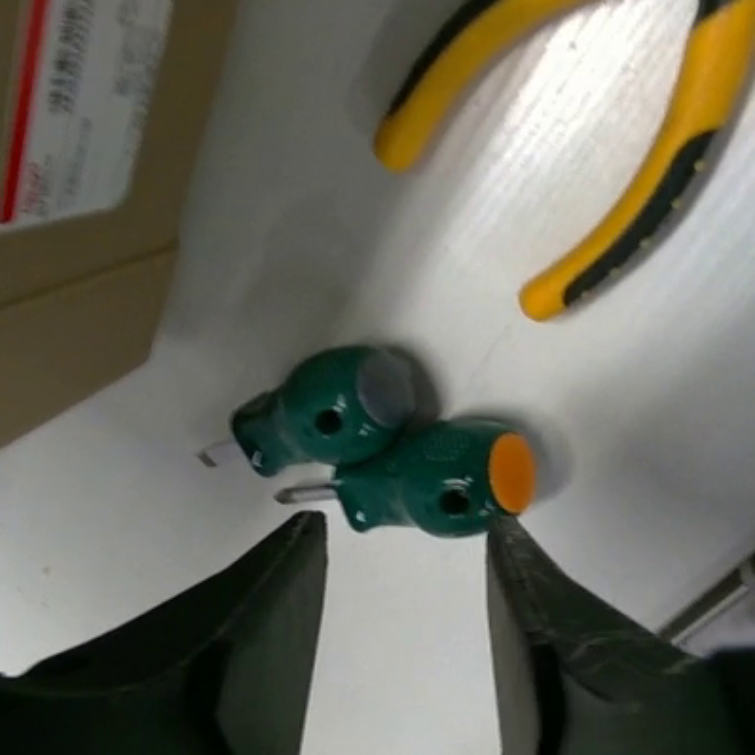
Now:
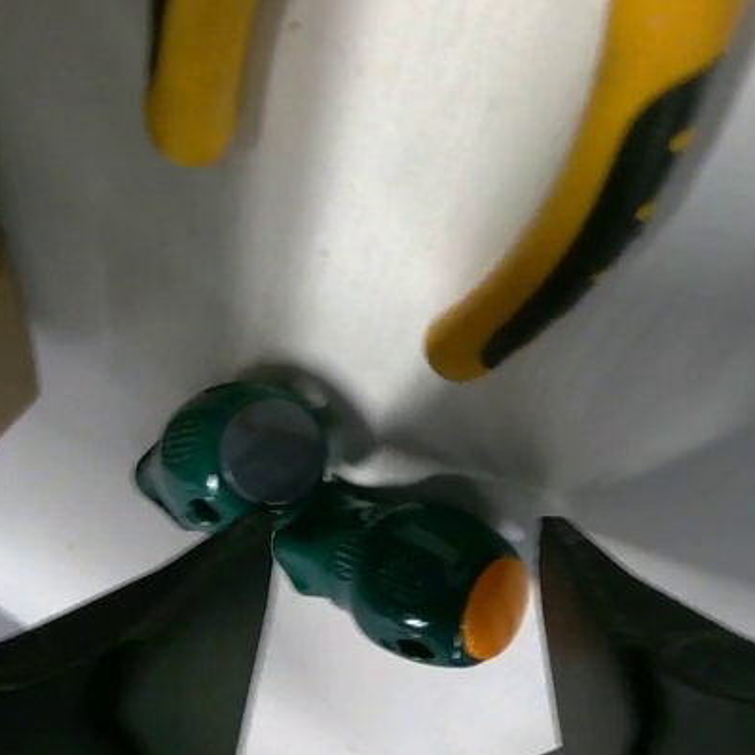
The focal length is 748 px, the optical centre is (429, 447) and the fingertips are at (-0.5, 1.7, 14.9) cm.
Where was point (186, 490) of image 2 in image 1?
[317, 406]
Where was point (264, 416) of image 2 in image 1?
[377, 362]
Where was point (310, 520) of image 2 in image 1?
[380, 454]
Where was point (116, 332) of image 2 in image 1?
[237, 322]
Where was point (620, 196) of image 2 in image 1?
[666, 189]
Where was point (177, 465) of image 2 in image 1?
[311, 387]
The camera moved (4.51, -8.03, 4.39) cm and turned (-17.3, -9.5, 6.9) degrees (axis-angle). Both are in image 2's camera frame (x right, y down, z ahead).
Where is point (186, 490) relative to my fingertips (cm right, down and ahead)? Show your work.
Same point in image 1: (317, 406)
Lens distortion: small
Corrected for the turn = (317, 406) rotated by (17.3, 9.5, -6.9) degrees = (421, 178)
Shift in y = 178 - 490 = -312 px
Pixels from centre = 178 - 447 = -269 px
Depth = (focal length * move down - pixels from centre * move ahead) / shift = (748 * (-8.03) - (-269) * 4.39) / (-312) = (-6006.44 - (-1180.91)) / (-312) = -4825.53 / (-312) = 15.5 cm
Right of the camera = (x - centre x) * depth / focal length = (186 - 429) * 15.5 / 748 = -5.0 cm
Down from the camera = (y - centre y) * depth / focal length = (490 - 447) * 15.5 / 748 = 0.9 cm
Offset = (right, down, depth) - fingertips = (-5.0, 0.9, 15.5) - (-0.5, 1.7, 14.9) = (-4.5, -0.8, 0.6) cm
Between the fingers? maybe
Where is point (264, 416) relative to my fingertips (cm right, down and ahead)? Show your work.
Same point in image 1: (377, 362)
Lens distortion: small
Corrected for the turn = (377, 362) rotated by (17.3, 9.5, -6.9) degrees = (478, 117)
Shift in y = 117 - 416 = -299 px
Pixels from centre = 117 - 447 = -330 px
Depth = (focal length * move down - pixels from centre * move ahead) / shift = (748 * (-8.03) - (-330) * 4.39) / (-299) = (-6006.44 - (-1448.7)) / (-299) = -4557.74 / (-299) = 15.2 cm
Right of the camera = (x - centre x) * depth / focal length = (264 - 429) * 15.2 / 748 = -3.4 cm
Down from the camera = (y - centre y) * depth / focal length = (416 - 447) * 15.2 / 748 = -0.6 cm
Offset = (right, down, depth) - fingertips = (-3.4, -0.6, 15.2) - (-0.5, 1.7, 14.9) = (-2.9, -2.3, 0.3) cm
Between the fingers? no
